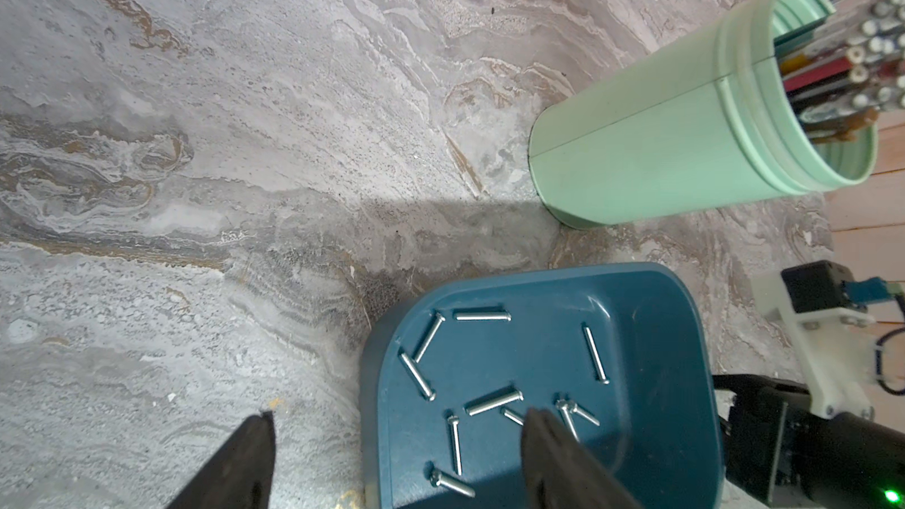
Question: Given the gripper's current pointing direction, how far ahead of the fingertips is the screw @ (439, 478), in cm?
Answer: Around 7.3 centimetres to go.

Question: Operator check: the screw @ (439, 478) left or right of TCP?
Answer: Right, I think.

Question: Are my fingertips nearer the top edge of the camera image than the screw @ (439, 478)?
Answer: Yes.

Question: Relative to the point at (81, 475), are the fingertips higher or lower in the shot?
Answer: In the shot, the fingertips appear higher than the point at (81, 475).

